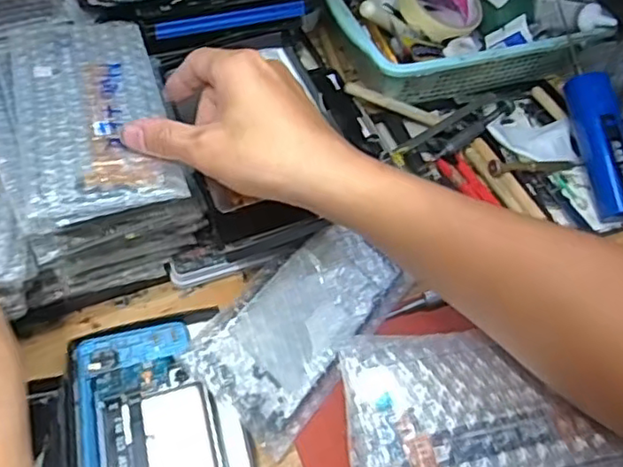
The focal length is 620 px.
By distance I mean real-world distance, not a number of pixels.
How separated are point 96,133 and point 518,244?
10.18 inches

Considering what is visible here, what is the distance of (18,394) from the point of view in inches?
12.21

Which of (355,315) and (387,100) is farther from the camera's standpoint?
(387,100)

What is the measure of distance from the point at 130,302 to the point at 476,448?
25.6 centimetres

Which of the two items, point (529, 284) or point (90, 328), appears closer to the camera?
point (529, 284)

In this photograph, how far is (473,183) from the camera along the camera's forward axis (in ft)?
1.747

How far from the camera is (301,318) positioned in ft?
1.457

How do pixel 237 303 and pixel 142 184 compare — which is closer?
pixel 142 184

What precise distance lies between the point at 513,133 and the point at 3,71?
1.437ft

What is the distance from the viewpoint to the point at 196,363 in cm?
41.0

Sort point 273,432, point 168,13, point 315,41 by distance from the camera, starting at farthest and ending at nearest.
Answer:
1. point 315,41
2. point 168,13
3. point 273,432

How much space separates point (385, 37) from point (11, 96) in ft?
1.076

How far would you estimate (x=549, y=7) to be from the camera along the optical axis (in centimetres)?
61.8

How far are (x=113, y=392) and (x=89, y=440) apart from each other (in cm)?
3.0

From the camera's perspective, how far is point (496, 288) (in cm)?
33.3

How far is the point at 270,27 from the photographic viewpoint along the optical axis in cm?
56.3

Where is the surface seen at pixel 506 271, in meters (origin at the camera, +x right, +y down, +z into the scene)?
(0.100, 0.018, 0.326)

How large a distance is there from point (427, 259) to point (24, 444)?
0.214m

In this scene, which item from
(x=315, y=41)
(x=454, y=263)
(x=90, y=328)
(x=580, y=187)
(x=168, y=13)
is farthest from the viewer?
(x=315, y=41)

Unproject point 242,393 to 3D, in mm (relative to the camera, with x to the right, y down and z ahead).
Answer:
(-43, 97, 412)

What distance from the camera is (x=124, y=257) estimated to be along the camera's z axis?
0.433 meters

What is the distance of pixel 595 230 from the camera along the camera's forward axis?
1.715ft

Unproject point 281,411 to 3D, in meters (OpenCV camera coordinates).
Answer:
(-0.019, 0.109, 0.417)
